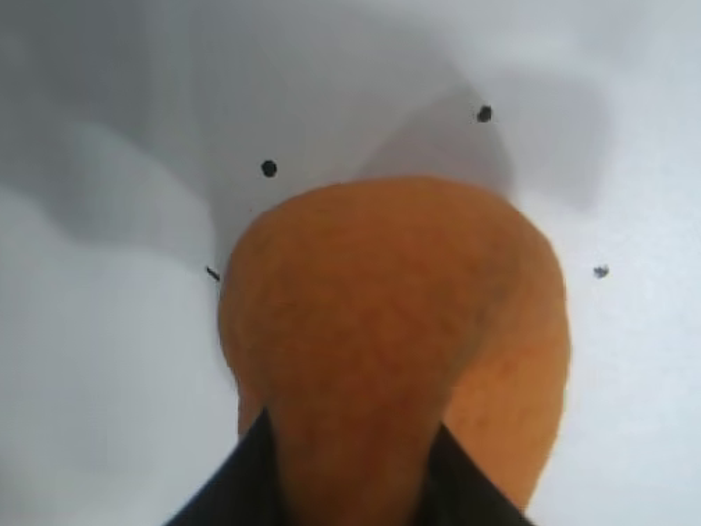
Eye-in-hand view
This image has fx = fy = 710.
Q: I need to know which of pixel (x=433, y=409) and pixel (x=106, y=195) is farther from the camera.
[a] pixel (x=433, y=409)
[b] pixel (x=106, y=195)
A: b
Q: I need to know which of pixel (x=188, y=265) and pixel (x=676, y=121) is farther from the camera.
[a] pixel (x=676, y=121)
[b] pixel (x=188, y=265)
A: b
Q: distance camera pixel (x=372, y=167)
[a] 279 mm
[b] 152 mm
[c] 83 mm
[d] 45 mm
A: b
Q: Find the depth of pixel (x=78, y=118).
[a] 103 mm
[b] 155 mm
A: b
Q: Give the depth of pixel (x=29, y=16) relative to the camera.
[a] 17 mm
[b] 72 mm
[c] 35 mm
[d] 148 mm
A: d
